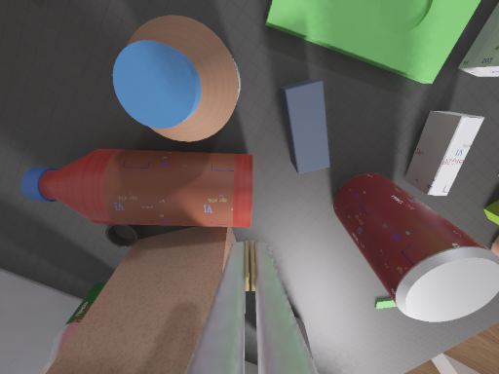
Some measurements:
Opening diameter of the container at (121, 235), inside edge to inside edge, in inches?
1.1

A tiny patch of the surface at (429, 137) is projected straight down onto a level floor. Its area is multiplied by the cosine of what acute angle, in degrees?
90

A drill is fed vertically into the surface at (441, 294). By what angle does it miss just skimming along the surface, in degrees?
90

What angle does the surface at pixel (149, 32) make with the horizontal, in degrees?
56

